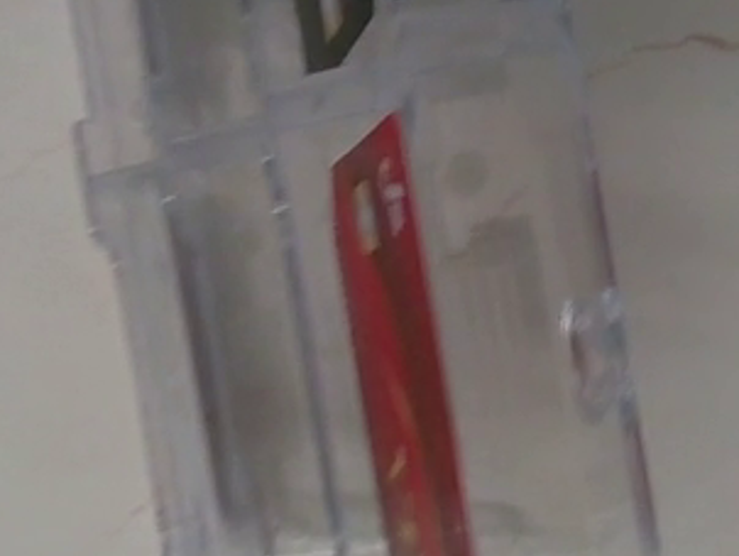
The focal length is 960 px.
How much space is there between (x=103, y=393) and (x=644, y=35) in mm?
151

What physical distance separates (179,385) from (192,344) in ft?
0.035

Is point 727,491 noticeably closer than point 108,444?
Yes

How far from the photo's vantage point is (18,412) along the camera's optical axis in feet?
0.774

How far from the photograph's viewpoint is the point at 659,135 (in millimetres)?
214

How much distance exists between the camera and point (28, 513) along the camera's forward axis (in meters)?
0.236

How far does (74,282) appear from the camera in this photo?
23.4 centimetres

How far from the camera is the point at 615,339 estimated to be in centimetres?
21.5

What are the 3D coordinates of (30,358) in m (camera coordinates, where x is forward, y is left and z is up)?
(0.236, 0.084, -0.020)

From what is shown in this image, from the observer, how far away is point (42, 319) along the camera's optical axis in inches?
9.25

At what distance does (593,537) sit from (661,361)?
4.3 centimetres

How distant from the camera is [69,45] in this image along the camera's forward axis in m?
0.234

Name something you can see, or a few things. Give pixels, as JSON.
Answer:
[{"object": "clear slotted rack", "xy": [519, 336]}, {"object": "red card", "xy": [400, 385]}]

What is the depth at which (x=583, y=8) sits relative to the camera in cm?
21.6

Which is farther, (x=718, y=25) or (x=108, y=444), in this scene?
(x=108, y=444)

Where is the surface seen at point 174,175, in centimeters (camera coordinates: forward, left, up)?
(22.9, 4.6, 2.4)

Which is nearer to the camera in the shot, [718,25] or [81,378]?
[718,25]

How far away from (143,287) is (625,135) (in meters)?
0.117
